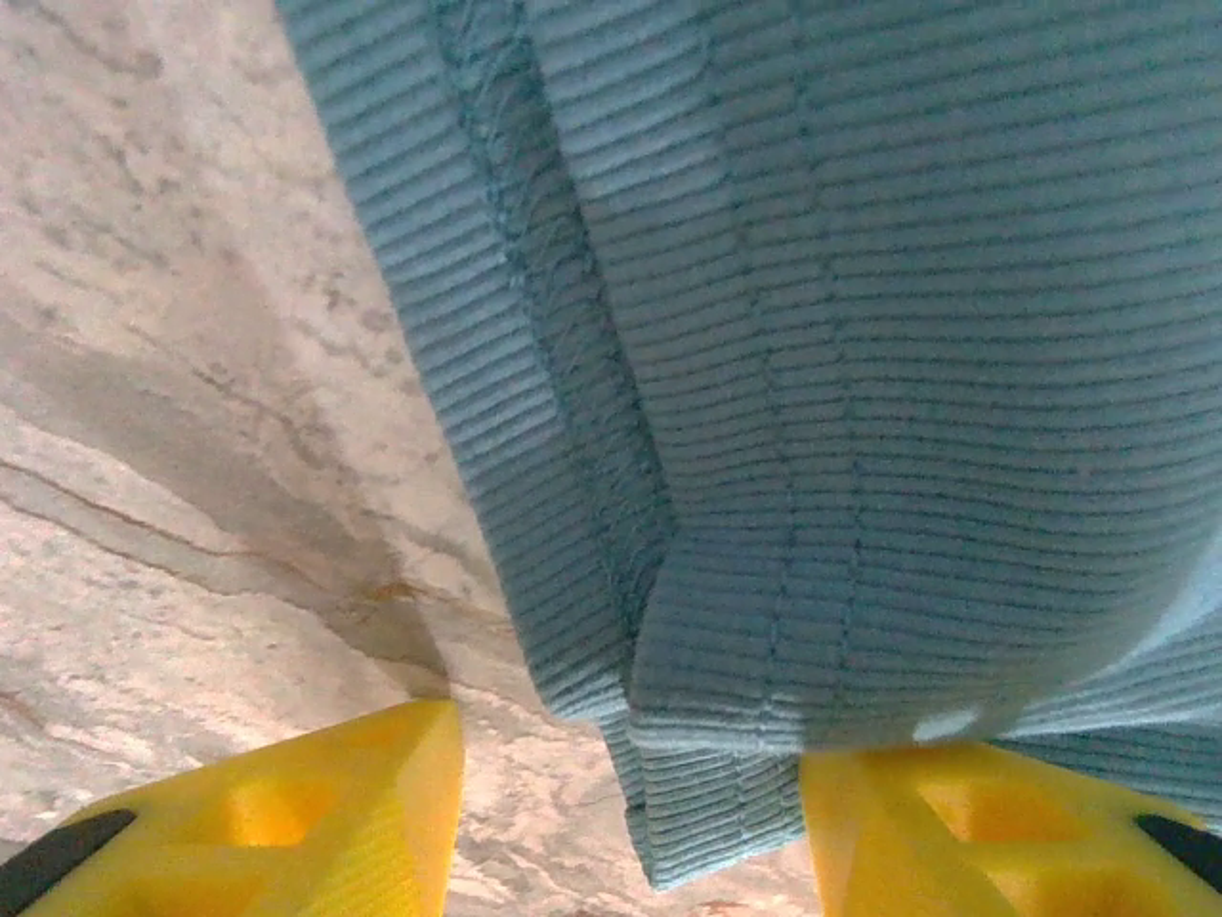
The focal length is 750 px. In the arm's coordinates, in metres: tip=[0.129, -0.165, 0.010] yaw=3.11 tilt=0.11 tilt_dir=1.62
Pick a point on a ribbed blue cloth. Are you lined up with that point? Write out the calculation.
Ribbed blue cloth: at (812, 310)
Going straight down, the gripper lands at: (630, 741)
Error right in the image ≈ 0.015 m
Error up in the image ≈ 0.058 m
Image right, in the arm's axes = (cos(yaw), sin(yaw)) = (cos(3.11), sin(3.11)) = (-1.000, 0.032)
Image up, in the arm's axes = (-sin(yaw), cos(yaw)) = (-0.032, -1.000)
Move = error right · image right + error up · image up = 0.015 · (-1.000, 0.032) + 0.058 · (-0.032, -1.000) = (-0.017, -0.058) m
Target = tip + move = (0.129, -0.165) + (-0.017, -0.058) = (0.112, -0.223) m
Length of the move = √((-0.017)² + (-0.058)²) = 0.060 m
Lined up (within 0.02 m)? 0.060 ≥ 0.02, so no
